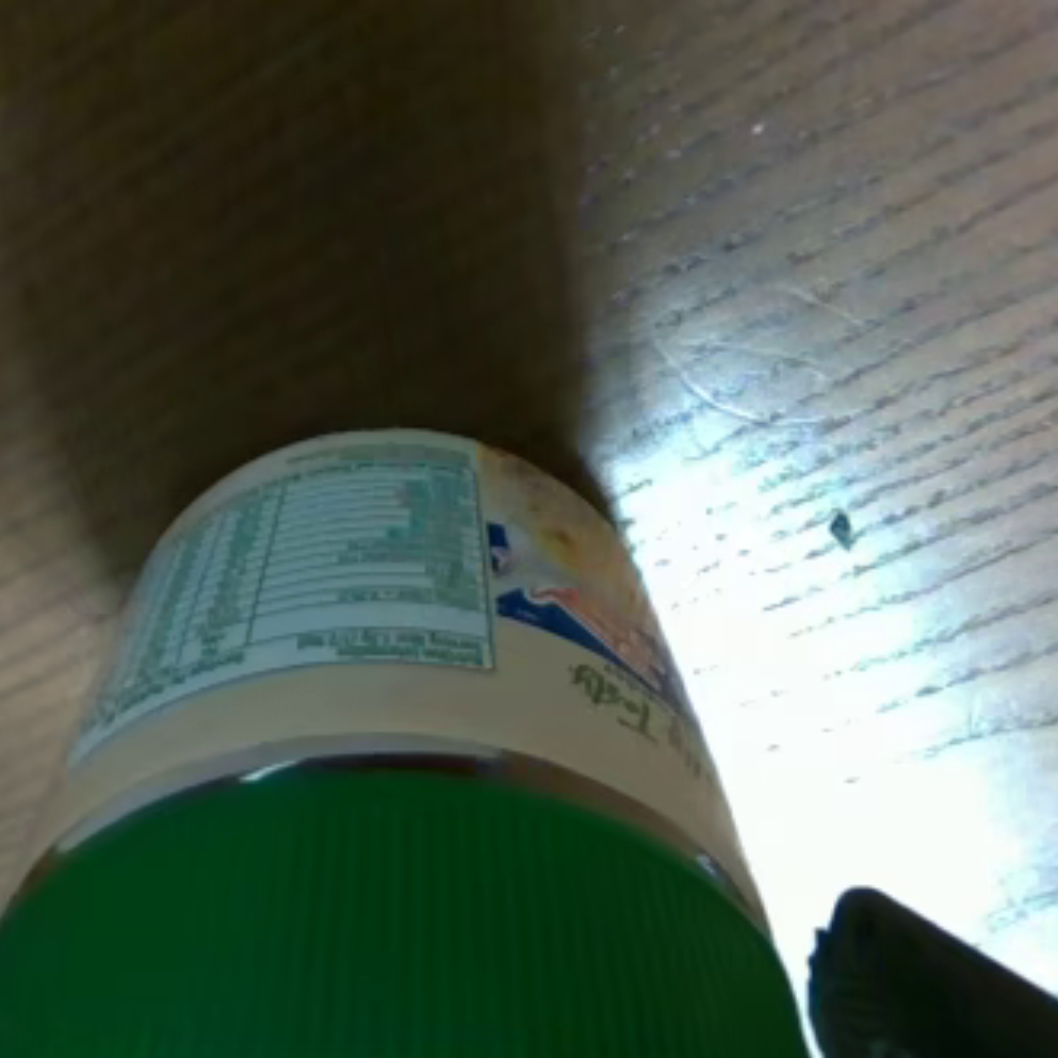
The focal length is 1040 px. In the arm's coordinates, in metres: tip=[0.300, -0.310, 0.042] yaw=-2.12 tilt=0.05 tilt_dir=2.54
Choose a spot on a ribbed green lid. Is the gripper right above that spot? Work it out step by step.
Ribbed green lid: pixel (350, 957)
Going straight down, the gripper lands at: (376, 648)
Offset right in the image ~ -0.001 m
Offset up in the image ~ 0.030 m (measured parallel to the ground, though from here the point appears below the landing spot)
Image right, in the arm's axes = (cos(yaw), sin(yaw)) = (cos(-2.12), sin(-2.12)) = (-0.522, -0.853)
Image up, in the arm's axes = (-sin(yaw), cos(yaw)) = (0.853, -0.522)
Move = offset right * image right + offset up * image up = -0.001 * (-0.522, -0.853) + 0.030 * (0.853, -0.522) = (0.026, -0.015) m
Target = tip + move = (0.300, -0.310) + (0.026, -0.015) = (0.326, -0.325) m
Distance to move = sqrt(0.026**2 + (-0.015)**2) = 0.030 m
Lined up (within 0.02 m)? 0.030 >= 0.02, so no
